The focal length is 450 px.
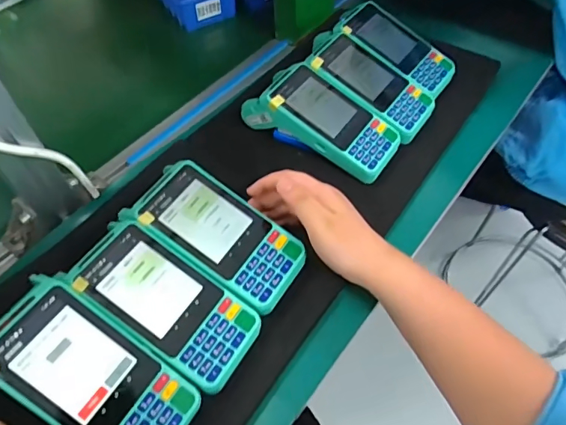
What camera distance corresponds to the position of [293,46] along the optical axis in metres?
0.64

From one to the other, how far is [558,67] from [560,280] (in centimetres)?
91.5

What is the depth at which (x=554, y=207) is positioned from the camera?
0.82 m

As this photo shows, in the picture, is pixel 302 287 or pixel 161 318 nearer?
pixel 161 318

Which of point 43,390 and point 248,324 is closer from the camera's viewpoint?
point 43,390

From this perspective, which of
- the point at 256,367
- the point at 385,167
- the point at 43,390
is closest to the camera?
the point at 43,390

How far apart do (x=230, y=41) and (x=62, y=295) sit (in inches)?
21.34

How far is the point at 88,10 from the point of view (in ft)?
2.75

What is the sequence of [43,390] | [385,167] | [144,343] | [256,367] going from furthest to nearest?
[385,167]
[256,367]
[144,343]
[43,390]

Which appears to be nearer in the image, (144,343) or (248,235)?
(144,343)

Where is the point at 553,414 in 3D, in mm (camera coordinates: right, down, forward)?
(185, 139, 308)

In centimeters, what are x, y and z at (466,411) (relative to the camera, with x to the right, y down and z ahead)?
(14.4, 15.6, 35.2)

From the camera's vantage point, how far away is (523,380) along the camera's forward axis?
32.5cm

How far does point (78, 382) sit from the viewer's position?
0.32 m

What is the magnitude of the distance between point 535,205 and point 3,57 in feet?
3.30

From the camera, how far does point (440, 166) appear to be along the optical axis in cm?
50.7

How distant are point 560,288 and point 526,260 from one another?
0.13m

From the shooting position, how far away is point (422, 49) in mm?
570

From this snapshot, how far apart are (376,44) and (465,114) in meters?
0.14

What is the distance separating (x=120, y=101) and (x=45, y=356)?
0.74m

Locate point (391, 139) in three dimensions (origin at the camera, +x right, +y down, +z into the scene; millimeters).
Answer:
(121, -81, 497)

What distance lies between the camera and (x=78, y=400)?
0.31m

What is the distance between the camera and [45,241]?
445 millimetres
